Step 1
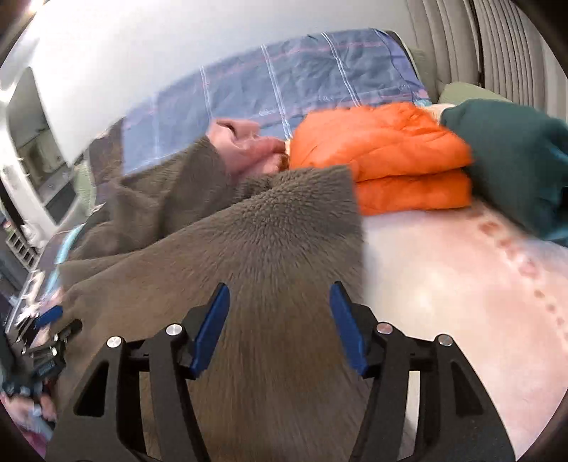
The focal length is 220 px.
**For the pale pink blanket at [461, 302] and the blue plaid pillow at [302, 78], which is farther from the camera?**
blue plaid pillow

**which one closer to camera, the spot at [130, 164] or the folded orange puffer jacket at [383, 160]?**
folded orange puffer jacket at [383, 160]

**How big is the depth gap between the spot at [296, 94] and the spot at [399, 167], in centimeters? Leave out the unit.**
58.7

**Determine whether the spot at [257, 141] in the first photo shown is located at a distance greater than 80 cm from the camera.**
No

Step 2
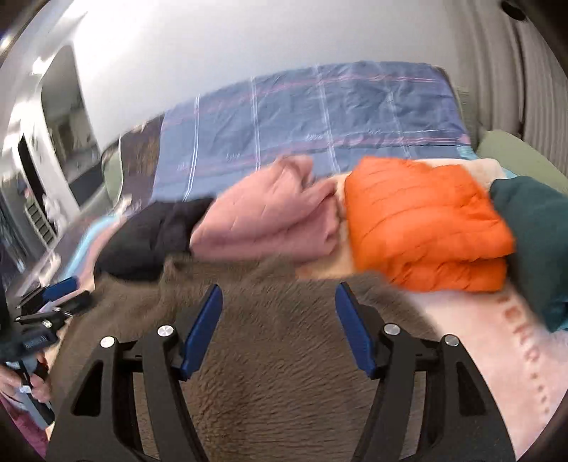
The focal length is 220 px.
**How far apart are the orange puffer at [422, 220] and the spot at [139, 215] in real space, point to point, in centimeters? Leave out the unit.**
51.8

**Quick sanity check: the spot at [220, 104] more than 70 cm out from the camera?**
Yes

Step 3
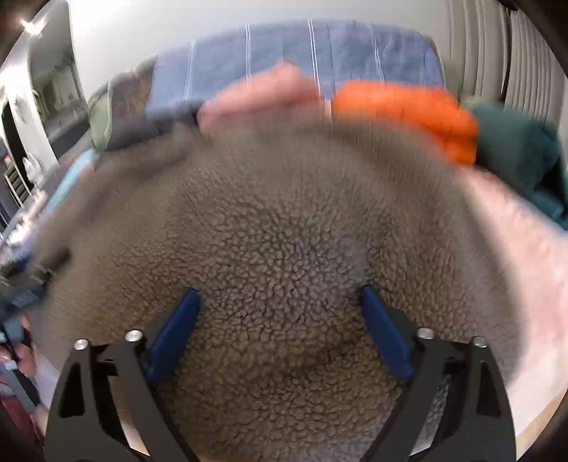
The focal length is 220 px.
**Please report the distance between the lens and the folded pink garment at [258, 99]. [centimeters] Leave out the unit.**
30.9

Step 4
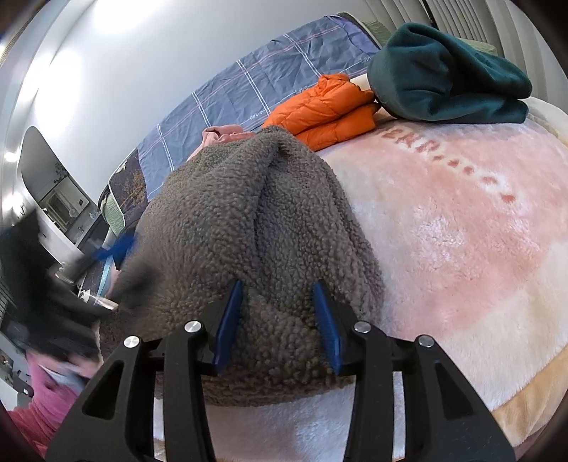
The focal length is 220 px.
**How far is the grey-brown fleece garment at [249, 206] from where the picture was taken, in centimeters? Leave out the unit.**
13.6

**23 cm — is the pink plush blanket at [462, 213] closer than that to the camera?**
Yes

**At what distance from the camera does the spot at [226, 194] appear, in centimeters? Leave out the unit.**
13.9

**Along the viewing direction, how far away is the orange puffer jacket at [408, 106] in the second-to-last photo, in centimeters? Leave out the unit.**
22.8

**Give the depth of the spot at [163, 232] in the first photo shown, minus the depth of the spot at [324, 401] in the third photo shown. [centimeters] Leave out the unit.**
18.4

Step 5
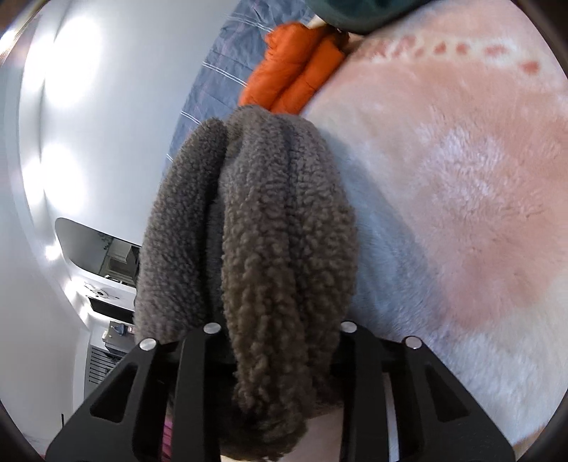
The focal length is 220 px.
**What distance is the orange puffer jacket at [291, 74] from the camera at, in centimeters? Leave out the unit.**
23.4

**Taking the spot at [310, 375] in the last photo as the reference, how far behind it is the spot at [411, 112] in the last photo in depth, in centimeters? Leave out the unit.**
3.6

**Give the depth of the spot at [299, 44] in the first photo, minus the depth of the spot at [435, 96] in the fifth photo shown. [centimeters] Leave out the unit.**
64.1

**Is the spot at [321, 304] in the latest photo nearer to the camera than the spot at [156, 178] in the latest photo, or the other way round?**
spot at [321, 304] in the latest photo

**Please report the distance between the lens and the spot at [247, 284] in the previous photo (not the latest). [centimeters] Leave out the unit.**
11.4

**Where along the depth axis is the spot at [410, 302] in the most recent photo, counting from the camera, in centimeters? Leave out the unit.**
9.0

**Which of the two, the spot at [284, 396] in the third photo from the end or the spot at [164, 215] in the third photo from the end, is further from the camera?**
spot at [164, 215] in the third photo from the end

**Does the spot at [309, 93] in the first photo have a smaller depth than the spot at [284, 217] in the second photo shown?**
No

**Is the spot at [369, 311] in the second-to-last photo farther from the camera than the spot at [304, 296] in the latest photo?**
Yes

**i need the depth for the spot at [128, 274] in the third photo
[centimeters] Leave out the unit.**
10.6

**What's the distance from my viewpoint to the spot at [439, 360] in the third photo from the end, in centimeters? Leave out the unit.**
4.9

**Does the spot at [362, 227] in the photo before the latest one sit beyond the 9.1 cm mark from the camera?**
Yes

